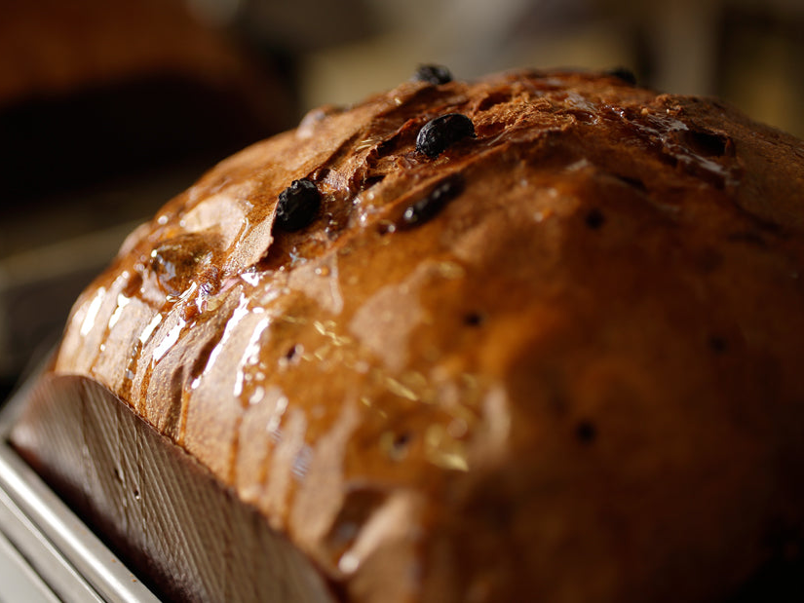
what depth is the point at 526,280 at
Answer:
Its depth is about 0.189 metres.
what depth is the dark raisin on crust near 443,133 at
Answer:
Its depth is about 0.213 metres.
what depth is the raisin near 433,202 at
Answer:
Its depth is about 0.201 metres.
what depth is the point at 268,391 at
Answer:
Its depth is about 0.199 metres.
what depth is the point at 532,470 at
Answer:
Its depth is about 0.178 metres.
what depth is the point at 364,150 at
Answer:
Its depth is about 0.222 metres.
